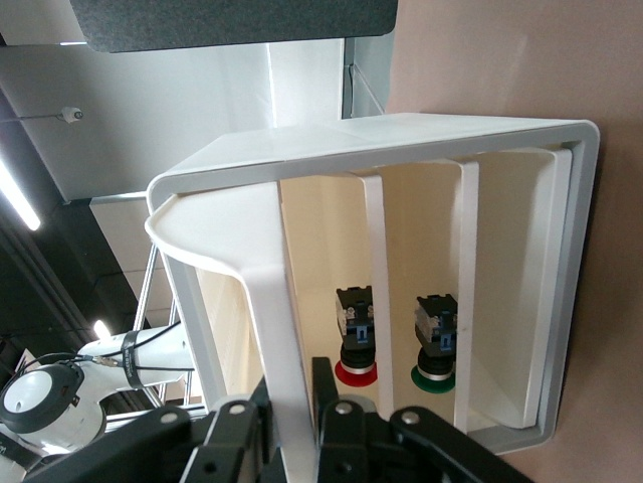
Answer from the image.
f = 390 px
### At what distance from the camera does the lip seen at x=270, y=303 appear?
Close to 12.0 cm.

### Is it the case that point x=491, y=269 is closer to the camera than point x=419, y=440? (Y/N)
N

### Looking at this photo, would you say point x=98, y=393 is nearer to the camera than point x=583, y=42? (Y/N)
N

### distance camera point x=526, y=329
I'd estimate 32.8 cm.

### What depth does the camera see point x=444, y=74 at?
Estimated at 47.5 cm.

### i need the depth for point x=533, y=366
Around 32.7 cm.

